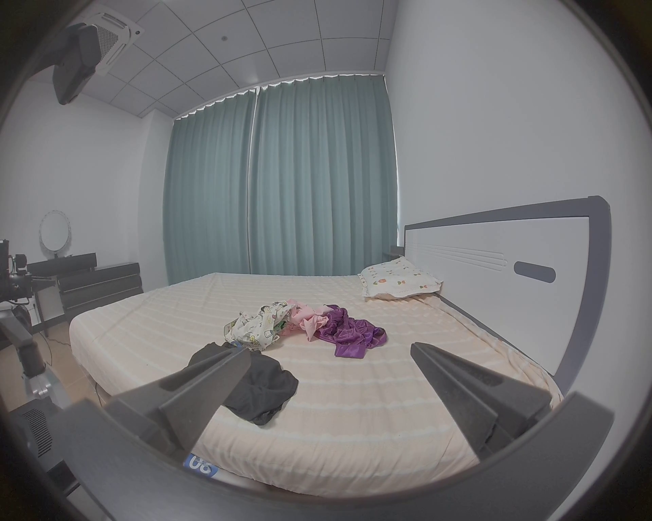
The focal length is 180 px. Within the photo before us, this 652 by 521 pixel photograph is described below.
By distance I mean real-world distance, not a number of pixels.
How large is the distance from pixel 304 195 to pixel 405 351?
177.9cm

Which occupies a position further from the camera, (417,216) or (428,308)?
(417,216)

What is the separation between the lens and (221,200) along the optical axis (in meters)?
1.97

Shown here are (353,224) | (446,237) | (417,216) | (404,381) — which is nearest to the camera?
(404,381)

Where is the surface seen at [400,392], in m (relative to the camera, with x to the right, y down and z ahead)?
(0.173, 0.303, 0.327)

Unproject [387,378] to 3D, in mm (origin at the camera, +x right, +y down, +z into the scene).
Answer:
(157, 297, 381)

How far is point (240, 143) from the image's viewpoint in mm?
1839

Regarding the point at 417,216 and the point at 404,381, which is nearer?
the point at 404,381

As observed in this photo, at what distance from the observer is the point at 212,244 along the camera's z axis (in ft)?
6.75

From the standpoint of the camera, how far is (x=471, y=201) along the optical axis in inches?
24.55

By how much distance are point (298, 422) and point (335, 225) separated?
5.812 ft

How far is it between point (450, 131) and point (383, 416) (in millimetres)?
1227

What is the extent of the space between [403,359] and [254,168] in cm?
227.0

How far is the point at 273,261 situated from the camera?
6.567 feet

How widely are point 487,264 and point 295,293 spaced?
3.295ft

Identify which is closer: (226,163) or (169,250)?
(226,163)

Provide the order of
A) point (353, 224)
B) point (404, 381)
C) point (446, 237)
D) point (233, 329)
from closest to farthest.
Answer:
point (404, 381), point (233, 329), point (446, 237), point (353, 224)

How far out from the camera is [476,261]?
1.927 ft

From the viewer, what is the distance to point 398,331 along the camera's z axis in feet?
2.00

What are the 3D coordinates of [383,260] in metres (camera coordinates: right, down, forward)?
(0.653, -0.003, 1.932)

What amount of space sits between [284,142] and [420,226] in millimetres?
1749

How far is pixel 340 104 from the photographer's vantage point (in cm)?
167.5

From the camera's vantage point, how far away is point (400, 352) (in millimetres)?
483
